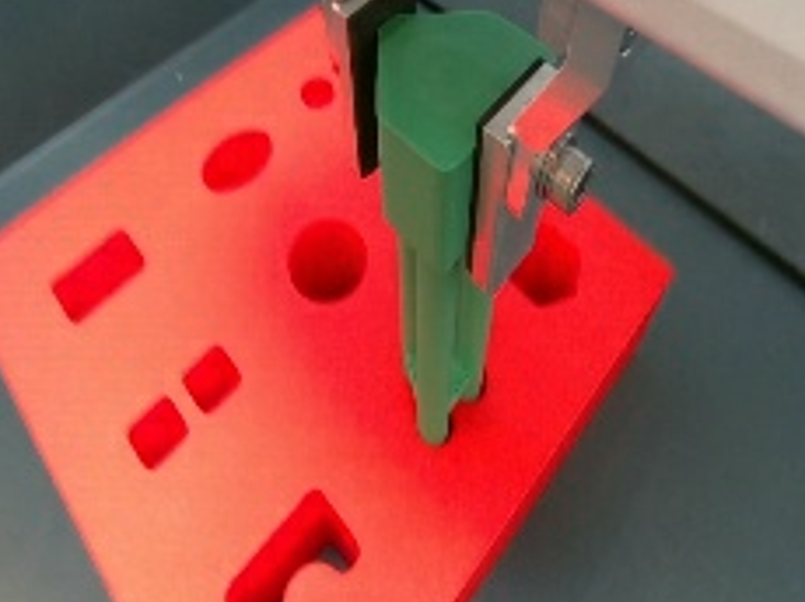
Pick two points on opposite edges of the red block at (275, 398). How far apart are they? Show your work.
Actual span ≈ 23.8 cm
Opposite edges: (18, 223), (498, 549)
Span in pixels = √((498 − 18)² + (549 − 223)²) = 580 px
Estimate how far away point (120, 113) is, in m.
0.355
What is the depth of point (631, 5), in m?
0.069
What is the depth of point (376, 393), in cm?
21.3
